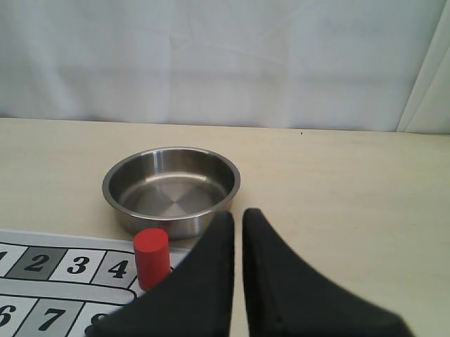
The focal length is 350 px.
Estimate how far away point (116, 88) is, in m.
0.691
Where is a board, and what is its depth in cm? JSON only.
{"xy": [63, 282], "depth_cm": 36.2}
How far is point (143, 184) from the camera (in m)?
0.515
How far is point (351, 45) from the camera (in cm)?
63.5
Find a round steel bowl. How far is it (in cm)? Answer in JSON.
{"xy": [169, 189], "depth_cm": 51.0}
